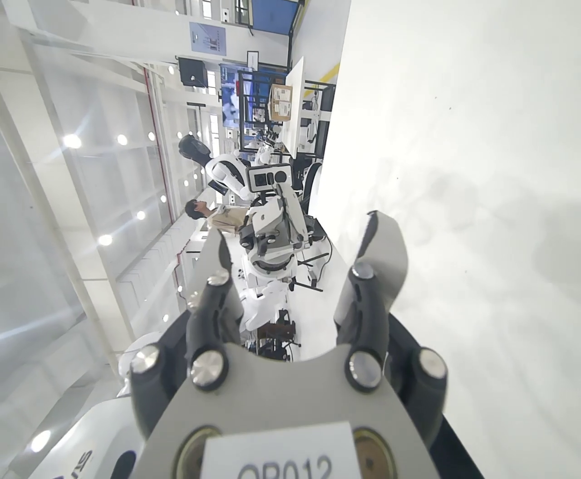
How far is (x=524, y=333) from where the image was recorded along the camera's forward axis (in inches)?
5.64

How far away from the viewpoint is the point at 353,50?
42.2 centimetres

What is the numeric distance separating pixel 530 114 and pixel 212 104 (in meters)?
6.612

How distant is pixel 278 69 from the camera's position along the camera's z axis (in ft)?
13.906

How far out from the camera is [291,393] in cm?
5.2

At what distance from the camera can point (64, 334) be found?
401.6cm

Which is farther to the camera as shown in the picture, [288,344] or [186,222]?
[186,222]

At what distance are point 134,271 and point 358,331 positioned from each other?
6.292 meters

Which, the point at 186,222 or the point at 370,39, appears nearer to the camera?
the point at 370,39

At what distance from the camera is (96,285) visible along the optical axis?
431.6 centimetres

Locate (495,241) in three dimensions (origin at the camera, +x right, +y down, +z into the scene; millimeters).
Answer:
(162, 10, 164)

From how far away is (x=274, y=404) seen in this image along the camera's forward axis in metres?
0.050

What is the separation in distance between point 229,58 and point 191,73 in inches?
37.42

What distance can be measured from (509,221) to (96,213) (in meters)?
6.022

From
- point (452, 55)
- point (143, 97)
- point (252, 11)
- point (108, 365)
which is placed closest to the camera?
point (452, 55)

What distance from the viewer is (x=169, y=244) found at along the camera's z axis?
5616 millimetres

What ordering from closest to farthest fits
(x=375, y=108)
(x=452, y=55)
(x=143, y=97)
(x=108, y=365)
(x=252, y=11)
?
(x=452, y=55) < (x=375, y=108) < (x=252, y=11) < (x=108, y=365) < (x=143, y=97)

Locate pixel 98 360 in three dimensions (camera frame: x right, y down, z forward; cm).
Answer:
(-454.0, 303.9, 463.9)

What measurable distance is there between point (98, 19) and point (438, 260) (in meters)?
6.250

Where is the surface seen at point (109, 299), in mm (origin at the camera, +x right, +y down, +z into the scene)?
(-4104, 1546, 4448)

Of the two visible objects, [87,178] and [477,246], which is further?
[87,178]

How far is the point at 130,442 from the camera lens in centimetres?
30.2

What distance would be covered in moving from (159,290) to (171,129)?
4.447 metres
